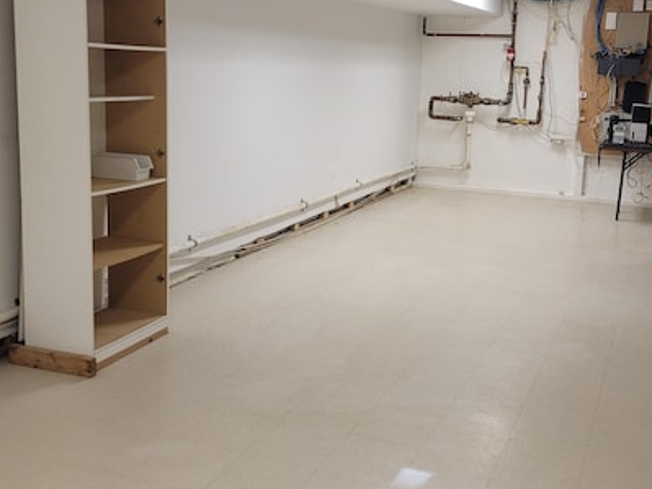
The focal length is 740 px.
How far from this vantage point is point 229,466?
2.84m

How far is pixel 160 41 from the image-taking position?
3814mm

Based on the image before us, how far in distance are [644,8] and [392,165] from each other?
3.29 m

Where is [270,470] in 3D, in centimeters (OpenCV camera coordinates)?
(-20, 82, 281)

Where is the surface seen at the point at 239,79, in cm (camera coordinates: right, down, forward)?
(-64, -123, 553)

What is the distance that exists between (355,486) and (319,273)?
277cm

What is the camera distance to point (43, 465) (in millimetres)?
2862

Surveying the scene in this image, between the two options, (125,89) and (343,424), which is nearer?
(343,424)

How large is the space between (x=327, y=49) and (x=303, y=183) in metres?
1.29

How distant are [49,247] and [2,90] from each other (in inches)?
30.4

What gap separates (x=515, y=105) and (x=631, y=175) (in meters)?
1.59

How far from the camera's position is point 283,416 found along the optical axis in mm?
3238

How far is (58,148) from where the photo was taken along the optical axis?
3.50m

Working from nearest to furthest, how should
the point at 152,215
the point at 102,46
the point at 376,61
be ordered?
1. the point at 102,46
2. the point at 152,215
3. the point at 376,61

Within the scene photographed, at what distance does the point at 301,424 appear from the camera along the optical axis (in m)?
3.16

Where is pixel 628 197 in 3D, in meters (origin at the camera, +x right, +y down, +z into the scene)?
(3.47, -0.54, 8.25)

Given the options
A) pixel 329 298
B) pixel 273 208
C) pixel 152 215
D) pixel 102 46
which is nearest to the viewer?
pixel 102 46

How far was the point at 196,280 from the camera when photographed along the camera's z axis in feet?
17.1

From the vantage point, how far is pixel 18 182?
12.5 ft

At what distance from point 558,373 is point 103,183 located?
96.1 inches

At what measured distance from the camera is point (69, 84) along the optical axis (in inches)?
134

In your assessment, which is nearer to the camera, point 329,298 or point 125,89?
point 125,89

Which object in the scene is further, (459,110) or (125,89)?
(459,110)
